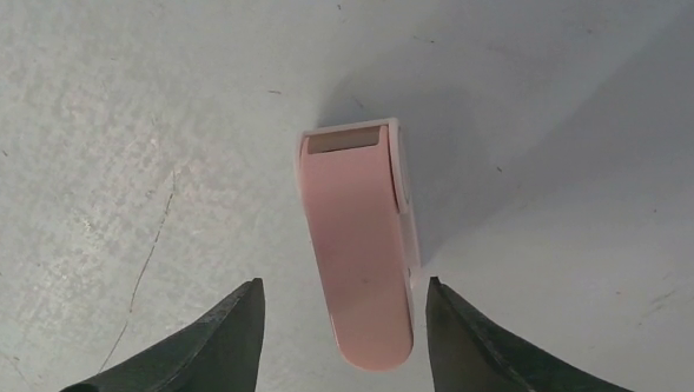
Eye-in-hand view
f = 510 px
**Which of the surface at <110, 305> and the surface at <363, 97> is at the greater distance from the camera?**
The surface at <110, 305>

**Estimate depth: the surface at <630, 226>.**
6.2 inches

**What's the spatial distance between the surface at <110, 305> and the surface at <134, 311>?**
0.4 inches

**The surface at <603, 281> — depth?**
6.7 inches

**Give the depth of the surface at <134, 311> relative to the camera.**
7.9 inches

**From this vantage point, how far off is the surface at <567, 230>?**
6.3 inches

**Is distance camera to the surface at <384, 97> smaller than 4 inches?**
No

